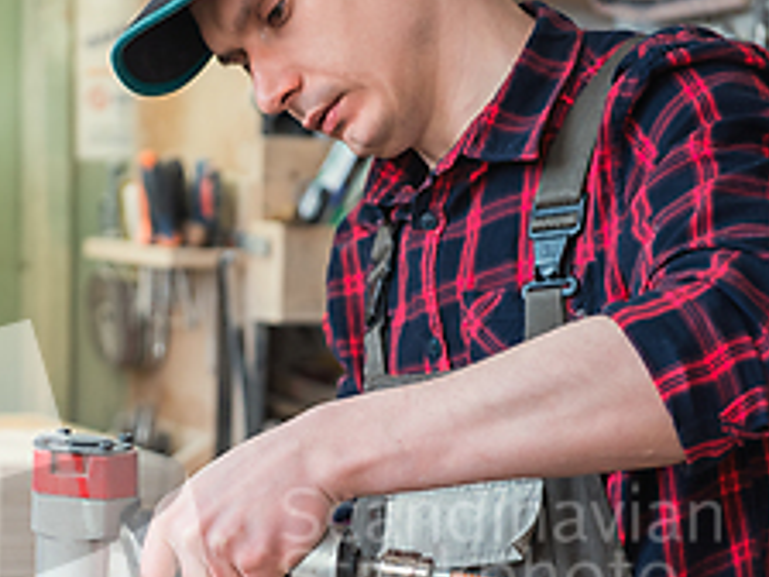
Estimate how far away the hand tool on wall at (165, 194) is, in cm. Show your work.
Opposite edges: (160, 159), (167, 245)
Real size ≈ 16.7 cm
Size in the image = √((167 - 160)² + (245 - 159)²) = 86 px
Focal length ≈ 1880 px
Distance = focal length · real size / size in the image = 1880 · 16.7 / 86 = 365.1 cm
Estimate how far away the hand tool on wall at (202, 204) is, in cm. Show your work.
Opposite edges: (204, 161), (204, 247)
Real size ≈ 16.5 cm
Size in the image = 247 - 161 = 86 px
Distance = focal length · real size / size in the image = 1880 · 16.5 / 86 = 360.7 cm
